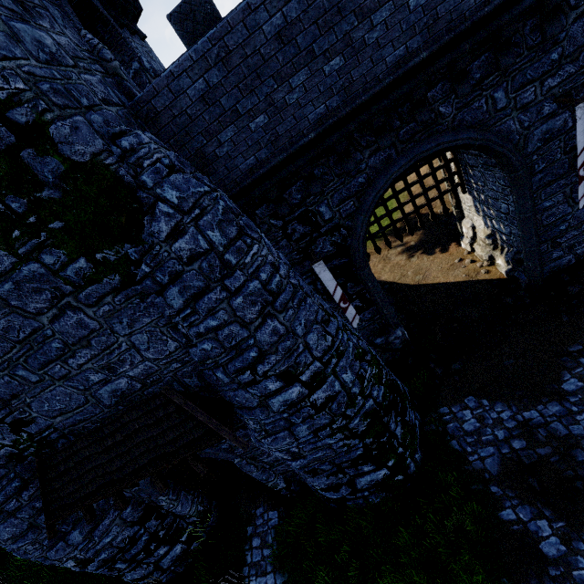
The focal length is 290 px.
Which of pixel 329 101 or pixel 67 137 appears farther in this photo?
pixel 329 101

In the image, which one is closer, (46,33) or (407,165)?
(46,33)

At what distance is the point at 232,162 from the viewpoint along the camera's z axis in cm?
677

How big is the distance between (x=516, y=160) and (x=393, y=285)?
771cm

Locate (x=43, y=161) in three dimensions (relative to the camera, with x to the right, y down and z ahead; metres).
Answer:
(-3.37, -1.76, 3.96)

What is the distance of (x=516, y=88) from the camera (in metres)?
7.00

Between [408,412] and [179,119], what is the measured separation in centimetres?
956

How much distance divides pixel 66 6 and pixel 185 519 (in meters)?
13.9

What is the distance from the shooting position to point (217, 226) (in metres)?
4.96

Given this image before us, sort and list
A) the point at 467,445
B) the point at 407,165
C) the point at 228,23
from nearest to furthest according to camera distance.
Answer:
the point at 228,23
the point at 407,165
the point at 467,445

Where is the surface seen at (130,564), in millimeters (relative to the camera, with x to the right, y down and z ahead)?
(-5148, 8658, 9281)

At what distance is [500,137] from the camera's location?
24.5ft

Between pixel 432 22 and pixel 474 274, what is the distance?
9575mm

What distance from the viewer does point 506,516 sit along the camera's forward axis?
6.82 m

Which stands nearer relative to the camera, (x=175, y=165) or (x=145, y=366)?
(x=175, y=165)

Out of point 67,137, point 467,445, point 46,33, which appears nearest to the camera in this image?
point 67,137

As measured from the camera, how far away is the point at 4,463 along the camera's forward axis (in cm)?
736

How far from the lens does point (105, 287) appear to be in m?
5.09

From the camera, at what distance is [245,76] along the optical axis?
591cm

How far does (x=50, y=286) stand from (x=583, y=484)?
11571 millimetres

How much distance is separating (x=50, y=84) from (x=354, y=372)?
7189 millimetres

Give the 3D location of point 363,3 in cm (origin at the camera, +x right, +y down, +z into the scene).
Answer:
(135, -544, 550)

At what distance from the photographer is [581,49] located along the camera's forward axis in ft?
22.0
